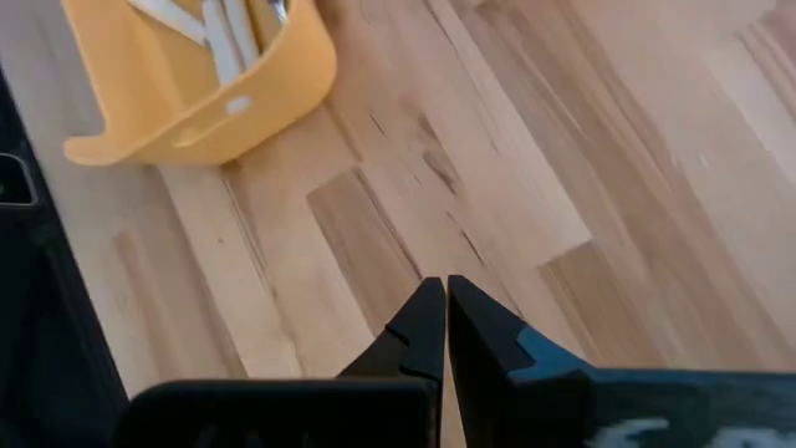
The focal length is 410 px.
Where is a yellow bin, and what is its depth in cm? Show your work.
Pixel: (162, 97)
Edge pixels: (92, 82), (331, 82)
Size in the image = 331 - 92 = 239 px
Physical size: about 14.6 cm
Distance from the camera = focal length * physical size / size in the image = 410 * 14.6 / 239 = 25.0 cm
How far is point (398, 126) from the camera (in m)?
0.23
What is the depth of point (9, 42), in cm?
32.3
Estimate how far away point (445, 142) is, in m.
0.23
